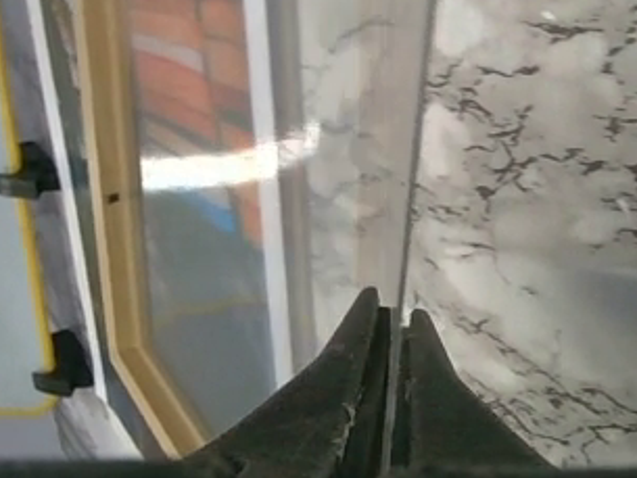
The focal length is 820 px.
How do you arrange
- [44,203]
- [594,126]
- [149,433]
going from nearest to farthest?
1. [594,126]
2. [149,433]
3. [44,203]

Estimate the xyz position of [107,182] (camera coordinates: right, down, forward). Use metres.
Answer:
(-0.091, -0.025, 0.374)

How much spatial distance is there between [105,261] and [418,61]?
256mm

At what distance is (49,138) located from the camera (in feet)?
1.734

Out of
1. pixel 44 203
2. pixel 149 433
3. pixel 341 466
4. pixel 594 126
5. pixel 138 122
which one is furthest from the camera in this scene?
pixel 44 203

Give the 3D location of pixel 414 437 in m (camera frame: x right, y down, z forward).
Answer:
(0.010, 0.021, 0.087)

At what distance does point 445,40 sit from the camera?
16.4 centimetres

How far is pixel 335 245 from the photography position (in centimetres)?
22.9

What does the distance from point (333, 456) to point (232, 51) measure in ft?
0.629

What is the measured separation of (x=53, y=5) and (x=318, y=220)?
0.271 metres

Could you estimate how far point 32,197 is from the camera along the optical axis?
54.1 centimetres

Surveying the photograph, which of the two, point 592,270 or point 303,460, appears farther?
point 592,270

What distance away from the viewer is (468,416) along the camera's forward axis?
0.092m

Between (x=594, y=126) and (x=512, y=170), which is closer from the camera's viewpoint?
(x=594, y=126)

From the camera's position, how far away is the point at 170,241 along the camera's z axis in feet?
1.180

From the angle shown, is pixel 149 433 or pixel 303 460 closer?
pixel 303 460

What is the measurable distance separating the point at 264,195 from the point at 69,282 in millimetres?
380

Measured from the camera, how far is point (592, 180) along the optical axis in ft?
0.453

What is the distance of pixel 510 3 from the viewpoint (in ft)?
0.475

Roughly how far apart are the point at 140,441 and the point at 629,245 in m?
0.429

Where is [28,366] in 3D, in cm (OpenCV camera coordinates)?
(-20.2, 8.9, 61.1)

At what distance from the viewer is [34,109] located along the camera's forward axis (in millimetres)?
537

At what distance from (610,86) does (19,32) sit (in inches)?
18.08
